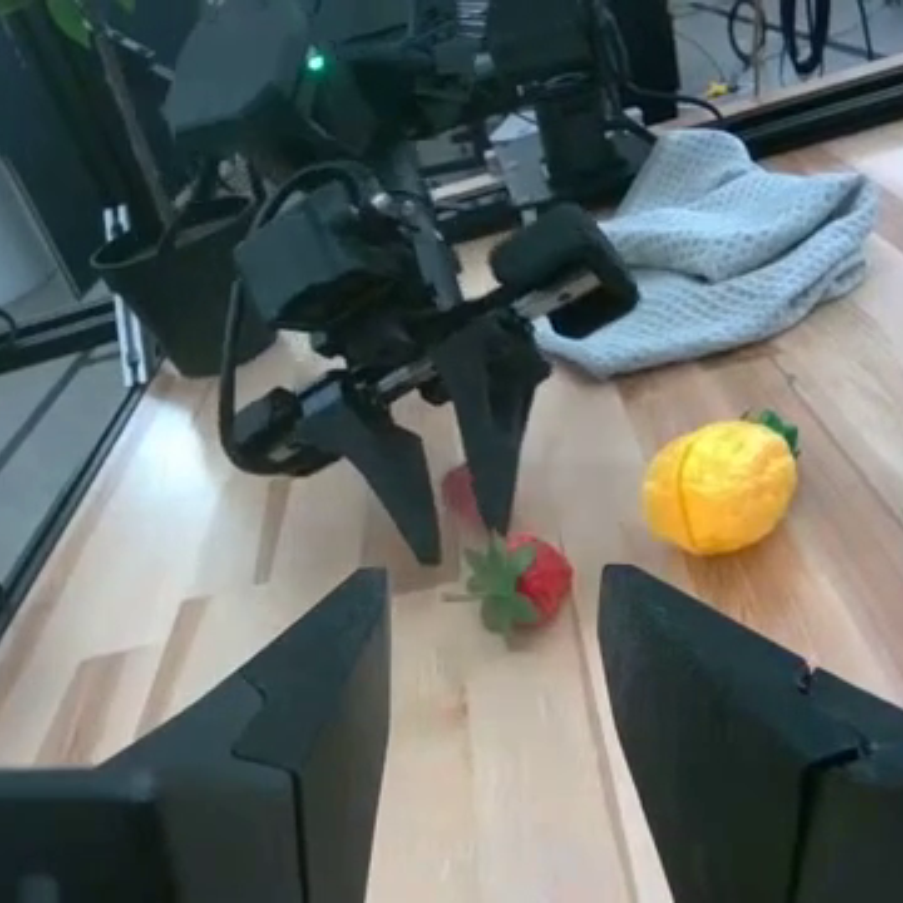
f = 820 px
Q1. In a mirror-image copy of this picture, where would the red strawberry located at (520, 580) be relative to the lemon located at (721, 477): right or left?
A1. right

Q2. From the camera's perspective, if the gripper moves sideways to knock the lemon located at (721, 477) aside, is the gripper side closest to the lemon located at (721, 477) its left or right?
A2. right

